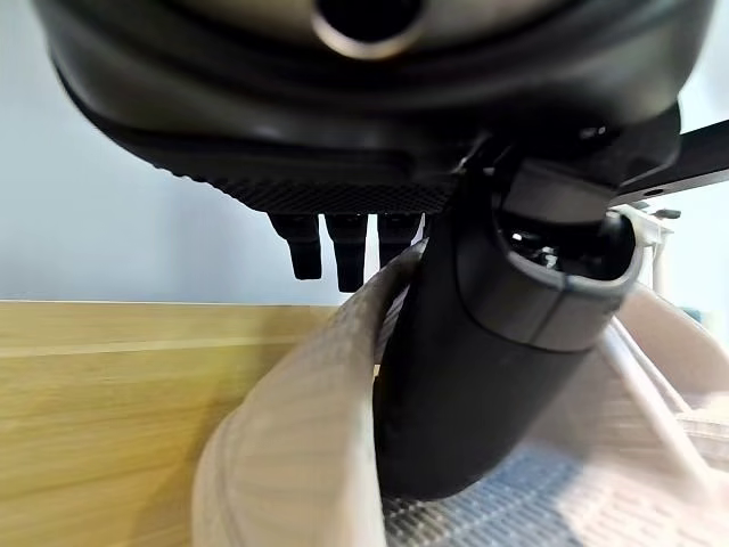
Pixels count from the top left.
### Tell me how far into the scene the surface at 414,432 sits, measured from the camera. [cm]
I'd say 8.1 centimeters.

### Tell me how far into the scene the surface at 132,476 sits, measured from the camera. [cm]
I'd say 14.7 centimeters.

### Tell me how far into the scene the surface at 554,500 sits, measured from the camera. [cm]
I'd say 10.8 centimeters.

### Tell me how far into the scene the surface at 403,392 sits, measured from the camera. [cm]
I'd say 8.0 centimeters.

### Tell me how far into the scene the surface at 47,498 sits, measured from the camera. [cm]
I'd say 13.0 centimeters.

